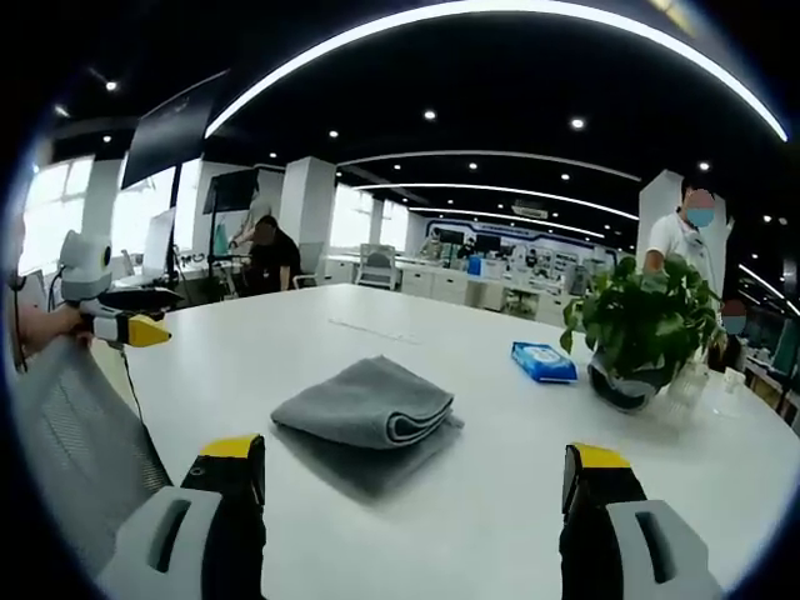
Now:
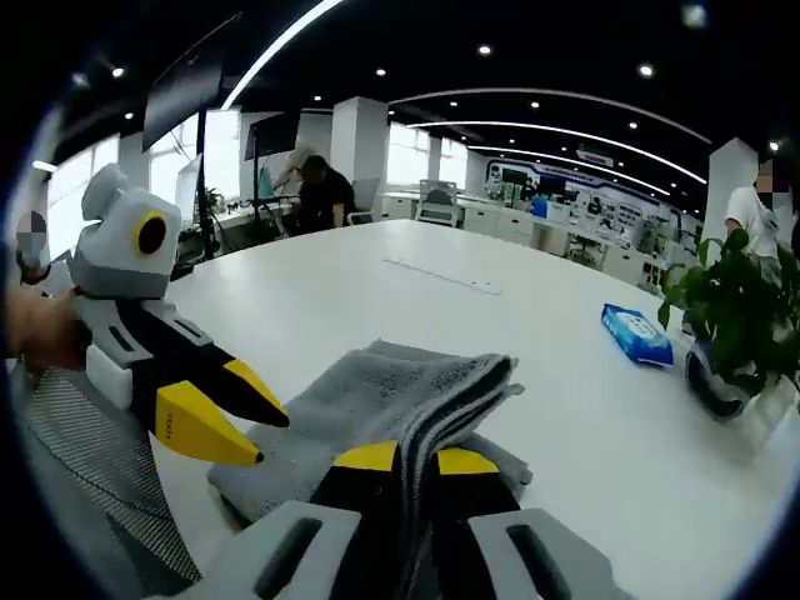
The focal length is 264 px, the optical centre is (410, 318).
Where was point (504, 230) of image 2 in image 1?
[439, 290]
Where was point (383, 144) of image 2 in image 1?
[329, 206]
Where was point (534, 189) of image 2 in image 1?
[472, 247]
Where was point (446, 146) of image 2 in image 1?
[388, 209]
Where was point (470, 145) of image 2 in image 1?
[411, 207]
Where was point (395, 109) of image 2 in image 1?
[343, 171]
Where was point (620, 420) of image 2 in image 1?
[518, 421]
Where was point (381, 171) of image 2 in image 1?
[326, 234]
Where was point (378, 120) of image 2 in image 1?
[326, 182]
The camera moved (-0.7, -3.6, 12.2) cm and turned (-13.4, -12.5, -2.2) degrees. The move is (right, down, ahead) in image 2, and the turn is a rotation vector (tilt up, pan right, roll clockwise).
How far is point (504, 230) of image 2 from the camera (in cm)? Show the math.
Match in image 1: (439, 290)
Lens distortion: too large to triangulate
Depth ≈ 247.8 cm
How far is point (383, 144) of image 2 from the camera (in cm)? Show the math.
Match in image 1: (329, 206)
Lens distortion: too large to triangulate
Depth ≈ 373.0 cm
